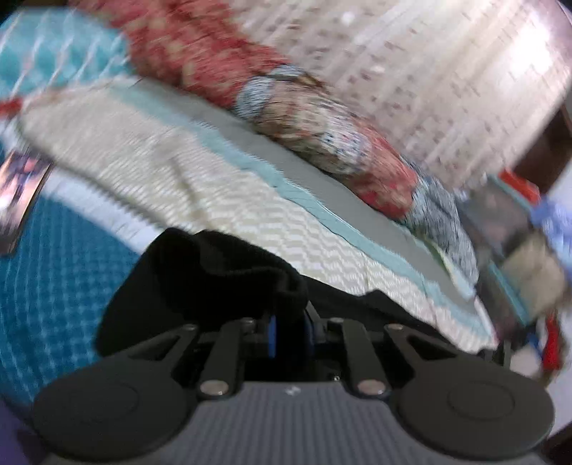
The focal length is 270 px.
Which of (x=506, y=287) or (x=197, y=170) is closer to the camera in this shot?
(x=197, y=170)

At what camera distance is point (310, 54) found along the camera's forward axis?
41.29 inches

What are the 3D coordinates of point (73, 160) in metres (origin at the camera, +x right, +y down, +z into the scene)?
(-0.264, -0.104, 0.227)

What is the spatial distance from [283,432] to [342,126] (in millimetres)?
835

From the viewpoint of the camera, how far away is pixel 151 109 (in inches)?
17.24

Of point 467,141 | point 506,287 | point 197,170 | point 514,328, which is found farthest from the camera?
point 467,141

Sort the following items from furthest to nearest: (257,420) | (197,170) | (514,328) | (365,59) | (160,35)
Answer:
(365,59) → (514,328) → (160,35) → (197,170) → (257,420)

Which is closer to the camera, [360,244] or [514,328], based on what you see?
[360,244]

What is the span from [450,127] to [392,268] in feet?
3.894

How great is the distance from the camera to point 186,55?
54.4 centimetres

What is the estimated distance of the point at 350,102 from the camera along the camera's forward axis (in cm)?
121.1

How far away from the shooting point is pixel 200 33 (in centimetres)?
64.6

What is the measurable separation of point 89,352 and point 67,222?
0.410 feet

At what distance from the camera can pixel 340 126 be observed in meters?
0.742

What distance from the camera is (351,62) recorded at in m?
1.065

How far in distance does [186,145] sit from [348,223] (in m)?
0.385

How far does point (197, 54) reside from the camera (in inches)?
22.32

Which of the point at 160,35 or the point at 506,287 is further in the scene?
the point at 506,287

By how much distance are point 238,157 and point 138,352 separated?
1.571ft

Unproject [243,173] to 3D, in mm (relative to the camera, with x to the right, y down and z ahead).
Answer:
(-86, -131, 463)

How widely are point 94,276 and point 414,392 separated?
0.211 m

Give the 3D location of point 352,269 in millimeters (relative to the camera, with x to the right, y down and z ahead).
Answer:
(107, 42, 461)

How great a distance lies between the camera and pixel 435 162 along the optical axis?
4.484ft
